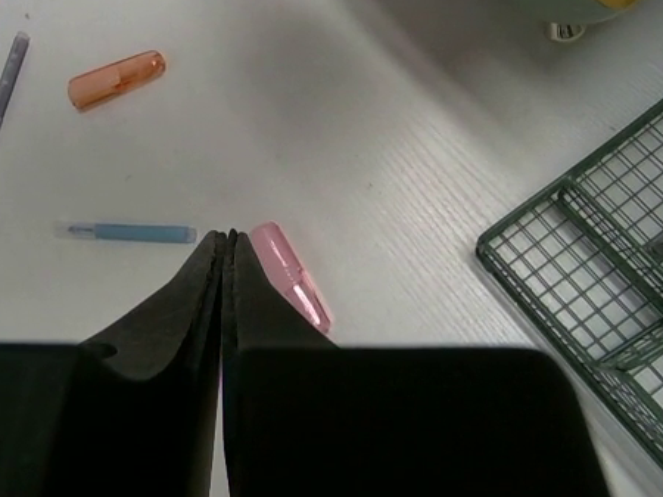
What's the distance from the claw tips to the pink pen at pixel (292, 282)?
Approximately 253 millimeters.
